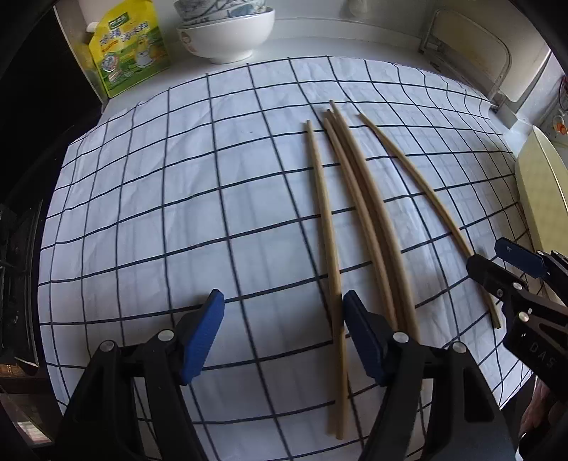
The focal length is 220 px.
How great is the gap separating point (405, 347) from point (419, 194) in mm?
131

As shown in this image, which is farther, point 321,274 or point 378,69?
point 378,69

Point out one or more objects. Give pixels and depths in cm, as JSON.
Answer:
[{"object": "dark grid", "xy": [177, 213], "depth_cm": 14.4}]

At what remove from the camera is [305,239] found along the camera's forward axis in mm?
136

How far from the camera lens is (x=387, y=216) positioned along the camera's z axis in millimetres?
135

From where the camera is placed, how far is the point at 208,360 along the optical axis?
0.11 metres

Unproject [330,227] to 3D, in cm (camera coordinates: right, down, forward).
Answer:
(3.0, -0.7, 13.7)

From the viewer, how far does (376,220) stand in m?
0.14

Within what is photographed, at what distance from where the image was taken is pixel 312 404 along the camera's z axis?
100 mm

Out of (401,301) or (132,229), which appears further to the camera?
(132,229)

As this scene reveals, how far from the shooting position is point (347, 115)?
17.8 centimetres

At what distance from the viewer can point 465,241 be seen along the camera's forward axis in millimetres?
135

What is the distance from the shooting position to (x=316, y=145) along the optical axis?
0.16 meters

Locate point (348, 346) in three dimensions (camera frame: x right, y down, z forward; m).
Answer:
(0.038, 0.064, 0.112)

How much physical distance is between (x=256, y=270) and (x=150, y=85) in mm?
327

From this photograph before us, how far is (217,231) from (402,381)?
5.12 inches

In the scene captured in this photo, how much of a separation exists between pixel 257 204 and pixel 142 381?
0.496ft
